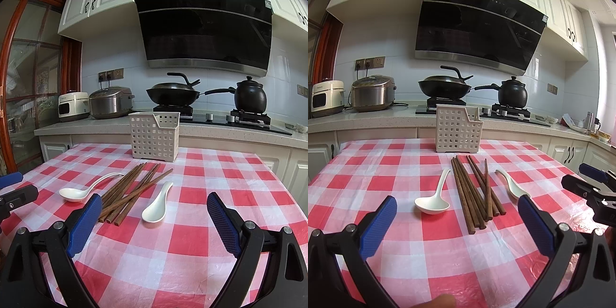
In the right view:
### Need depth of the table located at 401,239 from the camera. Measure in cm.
~16 cm

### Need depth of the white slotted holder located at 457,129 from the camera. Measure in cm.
~45 cm

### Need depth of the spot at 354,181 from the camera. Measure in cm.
~26 cm

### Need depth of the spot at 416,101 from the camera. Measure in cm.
~104 cm

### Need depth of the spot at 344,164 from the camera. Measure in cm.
~31 cm

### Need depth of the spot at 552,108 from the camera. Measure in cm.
~139 cm

